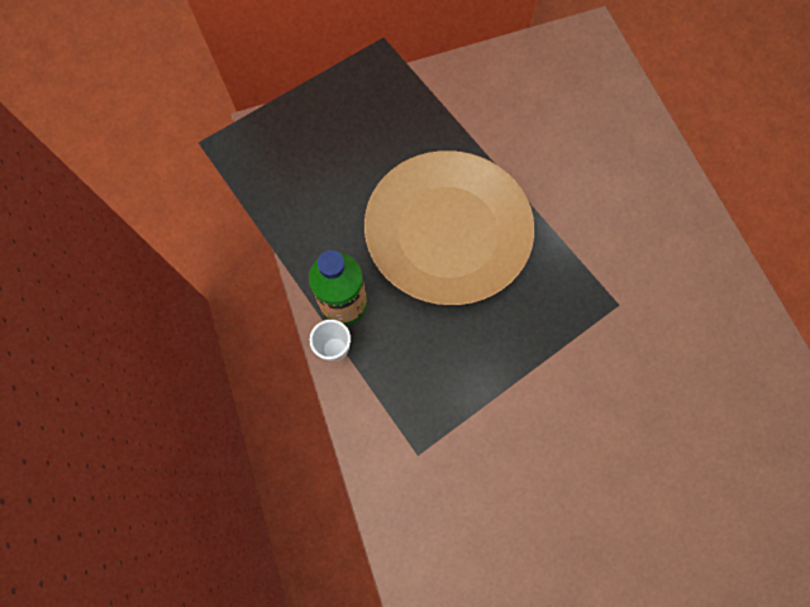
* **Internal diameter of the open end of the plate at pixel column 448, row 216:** 23.5 cm
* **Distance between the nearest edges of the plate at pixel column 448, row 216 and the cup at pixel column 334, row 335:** 9.3 cm
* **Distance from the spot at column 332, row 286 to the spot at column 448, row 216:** 24.3 cm
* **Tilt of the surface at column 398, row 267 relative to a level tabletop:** 24 deg
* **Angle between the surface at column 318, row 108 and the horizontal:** 0 deg
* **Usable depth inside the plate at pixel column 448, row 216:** 2.2 cm
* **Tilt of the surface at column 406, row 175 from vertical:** 63 deg
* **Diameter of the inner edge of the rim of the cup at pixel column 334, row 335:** 4.5 cm
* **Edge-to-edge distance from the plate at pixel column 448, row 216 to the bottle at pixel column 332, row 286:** 3.1 cm
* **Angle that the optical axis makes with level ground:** 72 deg
